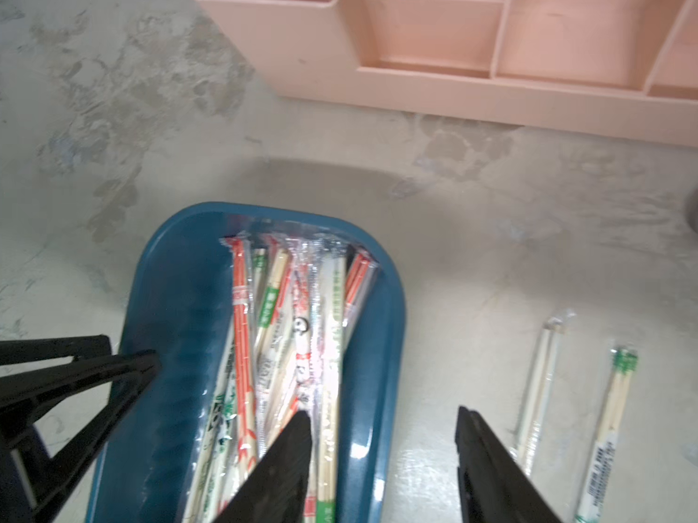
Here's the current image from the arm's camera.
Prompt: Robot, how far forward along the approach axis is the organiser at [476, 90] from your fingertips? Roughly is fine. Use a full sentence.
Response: Along where the gripper points, the separation between its tips and the organiser at [476, 90] is 6 inches.

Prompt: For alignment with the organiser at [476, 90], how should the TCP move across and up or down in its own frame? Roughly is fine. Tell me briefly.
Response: Move 2 inches to the right and 3 inches up.

